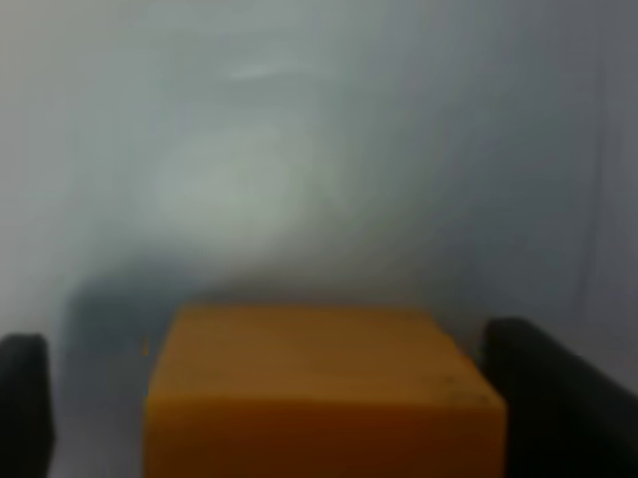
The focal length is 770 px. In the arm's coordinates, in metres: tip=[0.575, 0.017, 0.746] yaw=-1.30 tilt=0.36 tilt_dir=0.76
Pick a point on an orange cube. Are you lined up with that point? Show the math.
Orange cube: pixel (320, 394)
Spot straight below the gripper: (257, 373)
Error right in the picture ≈ 0.012 m
Error up in the picture ≈ 0.008 m, after correcting for the viewing angle (in raw pixels, the point is below the landing spot)
Picture right, in the arm's axes = (cos(yaw), sin(yaw)) = (cos(-1.30), sin(-1.30)) = (0.267, -0.964)
Picture up, in the arm's axes = (-sin(yaw), cos(yaw)) = (0.964, 0.267)
Move = error right * picture right + error up * picture up = 0.012 * (0.267, -0.964) + 0.008 * (0.964, 0.267) = (0.011, -0.009) m
New position = tip + move = (0.575, 0.017) + (0.011, -0.009) = (0.586, 0.008) m
Distance to move = sqrt(0.011^2 + (-0.009)^2) = 0.014 m
Lined up (within 0.02 m)? 0.014 < 0.02, so yes
